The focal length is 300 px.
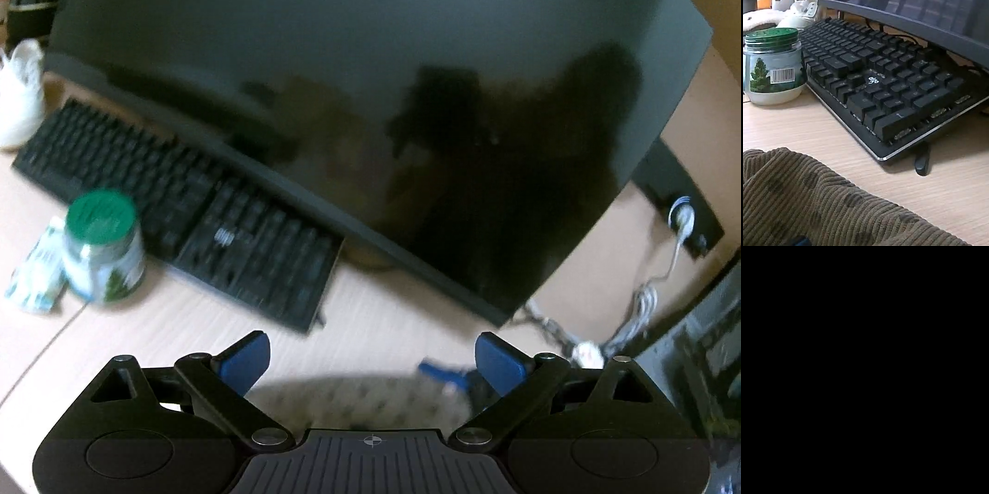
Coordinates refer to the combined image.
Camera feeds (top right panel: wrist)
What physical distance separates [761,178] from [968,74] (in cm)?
21.6

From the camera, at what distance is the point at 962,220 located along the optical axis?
0.185 metres

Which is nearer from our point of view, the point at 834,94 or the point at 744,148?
the point at 744,148

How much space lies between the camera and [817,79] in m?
0.363

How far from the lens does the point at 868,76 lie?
1.106 feet

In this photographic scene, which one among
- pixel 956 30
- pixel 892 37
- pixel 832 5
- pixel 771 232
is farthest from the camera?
pixel 832 5

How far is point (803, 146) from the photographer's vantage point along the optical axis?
0.886ft

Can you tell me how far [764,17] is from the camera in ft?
2.285

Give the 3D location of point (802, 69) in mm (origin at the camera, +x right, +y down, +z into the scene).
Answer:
(-77, -65, 355)

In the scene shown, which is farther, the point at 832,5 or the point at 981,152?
the point at 832,5

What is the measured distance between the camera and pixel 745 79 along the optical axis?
0.341 m

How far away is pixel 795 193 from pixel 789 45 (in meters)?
0.238

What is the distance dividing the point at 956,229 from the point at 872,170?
8.3 centimetres

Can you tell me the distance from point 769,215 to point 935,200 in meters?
0.120

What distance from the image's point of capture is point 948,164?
0.802 feet

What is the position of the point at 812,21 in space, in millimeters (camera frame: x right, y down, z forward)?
(-123, -225, 639)

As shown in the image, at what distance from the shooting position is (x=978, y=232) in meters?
0.175
